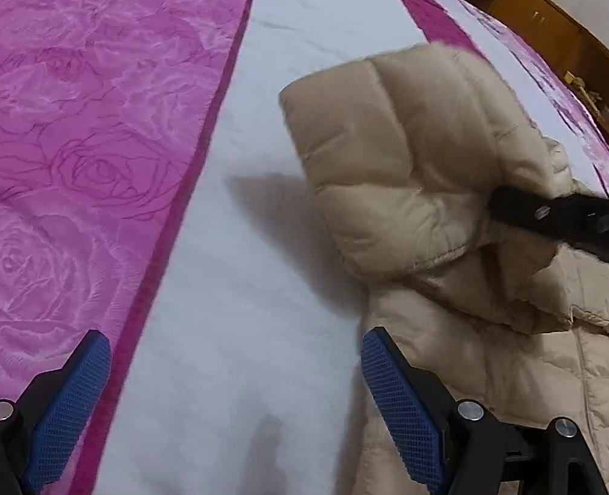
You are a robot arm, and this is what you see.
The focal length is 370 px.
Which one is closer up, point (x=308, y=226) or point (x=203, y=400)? Point (x=203, y=400).
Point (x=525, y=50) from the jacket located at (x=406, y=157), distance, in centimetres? 138.4 cm.
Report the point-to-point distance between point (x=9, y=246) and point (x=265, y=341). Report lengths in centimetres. 13.5 cm.
